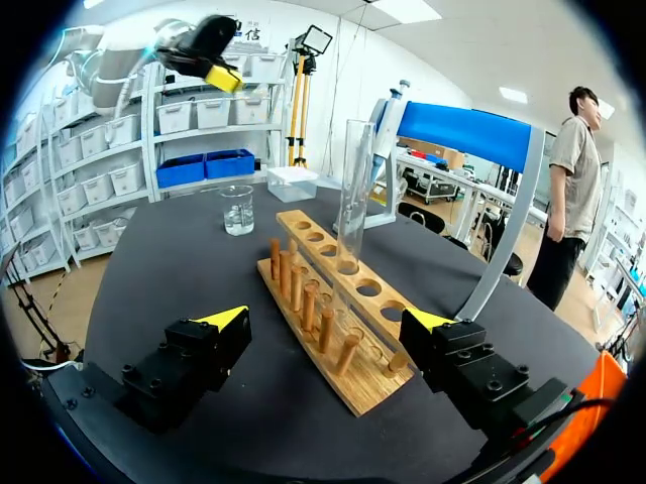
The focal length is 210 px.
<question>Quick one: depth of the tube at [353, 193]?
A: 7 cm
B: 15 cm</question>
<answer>B: 15 cm</answer>
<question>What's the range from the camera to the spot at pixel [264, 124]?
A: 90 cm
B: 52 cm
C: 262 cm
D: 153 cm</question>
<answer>D: 153 cm</answer>
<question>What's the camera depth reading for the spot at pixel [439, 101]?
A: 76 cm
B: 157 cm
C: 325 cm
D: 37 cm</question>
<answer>C: 325 cm</answer>
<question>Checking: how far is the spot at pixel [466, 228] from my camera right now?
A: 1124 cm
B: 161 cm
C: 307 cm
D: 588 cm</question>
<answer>B: 161 cm</answer>
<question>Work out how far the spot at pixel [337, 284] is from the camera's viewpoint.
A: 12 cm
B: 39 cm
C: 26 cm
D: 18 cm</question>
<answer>D: 18 cm</answer>
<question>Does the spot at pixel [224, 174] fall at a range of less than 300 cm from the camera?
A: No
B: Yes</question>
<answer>B: Yes</answer>
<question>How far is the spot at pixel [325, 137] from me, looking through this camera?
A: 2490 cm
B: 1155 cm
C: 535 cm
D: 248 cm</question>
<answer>D: 248 cm</answer>
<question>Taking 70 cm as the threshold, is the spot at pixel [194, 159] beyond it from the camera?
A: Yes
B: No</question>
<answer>A: Yes</answer>
